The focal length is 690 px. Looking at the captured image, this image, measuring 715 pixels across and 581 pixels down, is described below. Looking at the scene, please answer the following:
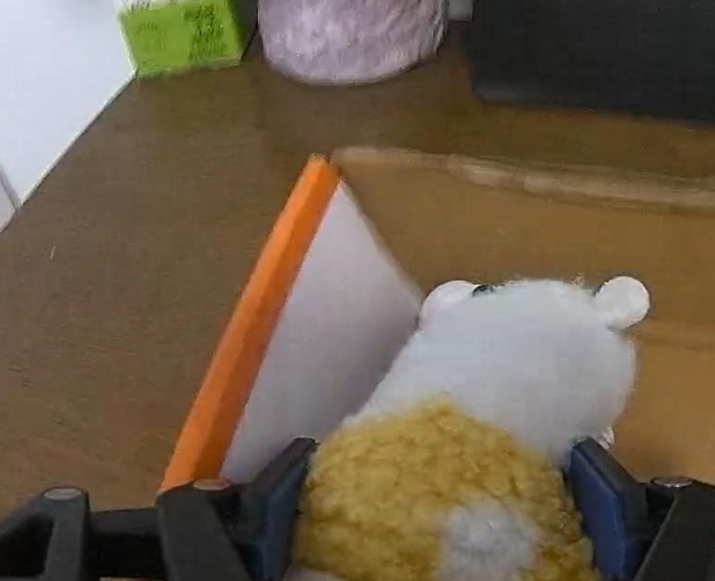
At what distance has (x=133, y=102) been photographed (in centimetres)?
39.5

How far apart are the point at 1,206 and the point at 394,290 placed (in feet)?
2.349

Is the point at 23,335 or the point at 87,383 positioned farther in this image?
the point at 23,335

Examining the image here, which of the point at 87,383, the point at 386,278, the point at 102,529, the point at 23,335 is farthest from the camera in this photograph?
the point at 23,335

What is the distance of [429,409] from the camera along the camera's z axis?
13.6 centimetres

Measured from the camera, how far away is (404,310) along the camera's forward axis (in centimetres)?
22.5

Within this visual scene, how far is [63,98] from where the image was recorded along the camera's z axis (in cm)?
60.5

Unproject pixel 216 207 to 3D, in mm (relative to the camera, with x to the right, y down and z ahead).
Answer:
(-65, -37, 311)

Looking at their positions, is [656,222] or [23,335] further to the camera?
[23,335]

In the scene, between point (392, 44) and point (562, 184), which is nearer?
point (562, 184)

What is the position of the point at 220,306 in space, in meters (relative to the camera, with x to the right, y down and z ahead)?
(-0.054, 0.006, 0.268)

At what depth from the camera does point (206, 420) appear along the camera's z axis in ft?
0.466

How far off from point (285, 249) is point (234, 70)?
0.862 ft

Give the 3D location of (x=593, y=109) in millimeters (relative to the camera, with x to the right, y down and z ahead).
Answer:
(116, -90, 319)

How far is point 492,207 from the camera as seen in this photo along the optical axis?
19.7cm

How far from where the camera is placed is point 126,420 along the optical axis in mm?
238

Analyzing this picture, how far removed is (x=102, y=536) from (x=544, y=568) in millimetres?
74

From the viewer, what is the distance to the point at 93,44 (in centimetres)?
54.5

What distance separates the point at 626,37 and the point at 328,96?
158 mm

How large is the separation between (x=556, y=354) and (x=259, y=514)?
7.8cm

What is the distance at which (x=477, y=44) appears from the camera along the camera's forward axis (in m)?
0.318

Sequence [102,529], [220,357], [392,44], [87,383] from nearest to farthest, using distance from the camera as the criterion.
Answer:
[102,529], [220,357], [87,383], [392,44]

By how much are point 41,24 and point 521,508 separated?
0.600 m
